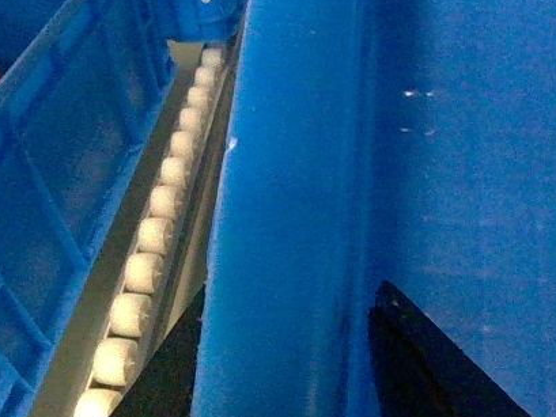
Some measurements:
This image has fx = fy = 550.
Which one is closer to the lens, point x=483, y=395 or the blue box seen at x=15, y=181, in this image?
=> Point x=483, y=395 is nearer the lens.
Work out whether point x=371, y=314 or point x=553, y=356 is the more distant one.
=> The more distant is point x=553, y=356.
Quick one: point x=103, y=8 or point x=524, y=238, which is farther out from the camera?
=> Point x=103, y=8, it's more distant.
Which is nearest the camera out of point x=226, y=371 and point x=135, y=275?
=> Looks like point x=226, y=371.
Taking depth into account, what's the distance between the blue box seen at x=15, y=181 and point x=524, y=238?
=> It comes to 0.268 metres.
